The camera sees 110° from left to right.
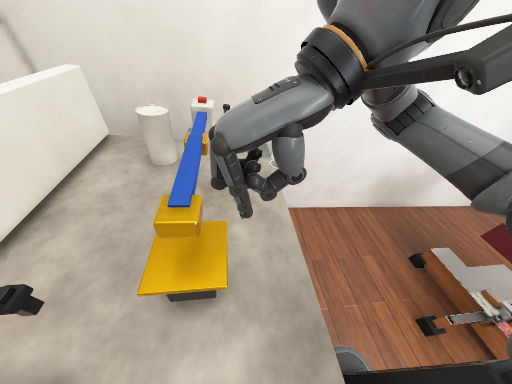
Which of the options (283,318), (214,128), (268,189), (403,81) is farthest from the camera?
(283,318)

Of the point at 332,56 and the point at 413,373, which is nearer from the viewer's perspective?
the point at 332,56

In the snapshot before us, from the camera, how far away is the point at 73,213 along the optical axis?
57.3 cm

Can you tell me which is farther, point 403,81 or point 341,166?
point 341,166

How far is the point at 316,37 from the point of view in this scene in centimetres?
13.0

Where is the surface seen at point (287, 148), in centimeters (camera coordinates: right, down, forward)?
(2.6, -3.6, 15.0)

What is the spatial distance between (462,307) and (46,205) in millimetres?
2455

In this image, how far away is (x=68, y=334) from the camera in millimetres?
371

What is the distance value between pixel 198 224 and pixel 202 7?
1.111m

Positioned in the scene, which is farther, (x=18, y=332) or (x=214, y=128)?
(x=18, y=332)

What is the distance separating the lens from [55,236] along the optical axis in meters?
0.513

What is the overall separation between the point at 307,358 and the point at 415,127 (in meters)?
0.524

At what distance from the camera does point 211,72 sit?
1047mm

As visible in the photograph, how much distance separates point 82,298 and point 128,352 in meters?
0.172

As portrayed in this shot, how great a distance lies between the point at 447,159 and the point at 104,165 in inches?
41.52

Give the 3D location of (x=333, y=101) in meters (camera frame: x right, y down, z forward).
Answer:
(0.062, -0.072, 0.145)

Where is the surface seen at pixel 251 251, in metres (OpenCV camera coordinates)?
(-0.014, 0.183, 0.556)

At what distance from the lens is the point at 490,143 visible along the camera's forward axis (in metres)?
0.274

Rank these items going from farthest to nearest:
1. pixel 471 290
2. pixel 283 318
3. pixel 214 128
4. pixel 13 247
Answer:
pixel 471 290 > pixel 13 247 > pixel 283 318 > pixel 214 128

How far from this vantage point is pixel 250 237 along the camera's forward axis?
0.591m

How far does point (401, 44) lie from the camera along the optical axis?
0.122 meters

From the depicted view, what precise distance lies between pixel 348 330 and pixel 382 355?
21.8 cm

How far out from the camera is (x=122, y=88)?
1.049 m
